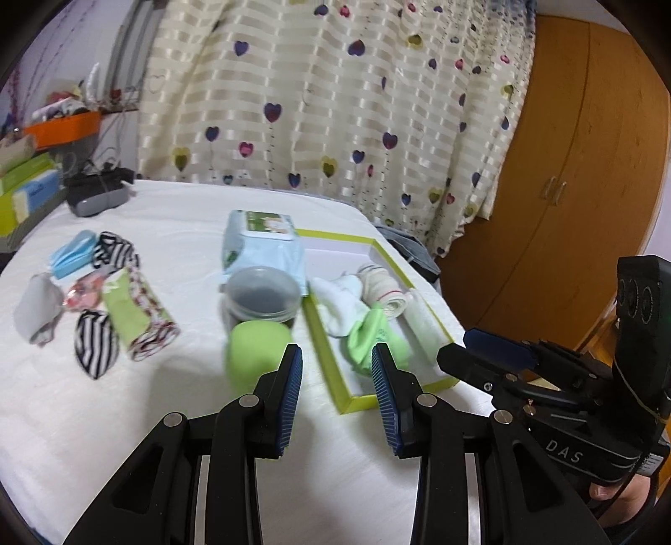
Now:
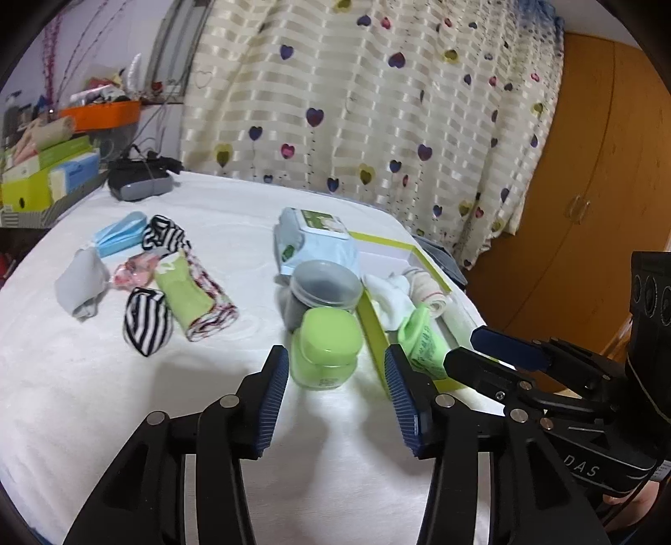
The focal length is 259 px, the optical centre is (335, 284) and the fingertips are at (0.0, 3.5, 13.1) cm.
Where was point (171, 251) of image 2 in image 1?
[118, 268]
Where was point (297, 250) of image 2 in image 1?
[237, 256]
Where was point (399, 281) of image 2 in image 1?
[348, 282]
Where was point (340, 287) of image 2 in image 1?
[278, 294]
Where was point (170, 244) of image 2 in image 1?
[117, 261]
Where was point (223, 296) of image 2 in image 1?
[161, 313]
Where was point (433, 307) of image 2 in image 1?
[391, 306]
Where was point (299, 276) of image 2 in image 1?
[233, 286]
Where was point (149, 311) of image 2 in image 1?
[94, 334]
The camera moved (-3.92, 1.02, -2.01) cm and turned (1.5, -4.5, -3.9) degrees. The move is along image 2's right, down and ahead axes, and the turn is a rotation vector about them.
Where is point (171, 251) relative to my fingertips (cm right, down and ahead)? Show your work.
Match in image 1: (118, 268)
Lens distortion: too large to triangulate
Depth by eye ≈ 26.9 cm
Right of the camera ≈ -19.9 cm
Down from the camera ≈ -4.0 cm
From the fingertips = (right, down, depth) - fingertips = (-19.9, -4.0, 26.9) - (0.0, 3.5, 13.1) = (-19.9, -7.5, 13.8) cm
Between the fingers? no
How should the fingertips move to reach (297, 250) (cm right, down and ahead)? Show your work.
Match in image 1: (237, 256)
Lens distortion: too large to triangulate
Depth by eye ≈ 28.9 cm
Right of the camera = (x - centre x) · depth / focal length = (297 - 335) · 28.9 / 259 = -4.2 cm
Down from the camera = (y - centre y) · depth / focal length = (250 - 284) · 28.9 / 259 = -3.8 cm
From the fingertips = (right, down, depth) - fingertips = (-4.2, -3.8, 28.9) - (0.0, 3.5, 13.1) = (-4.2, -7.3, 15.8) cm
Between the fingers? no
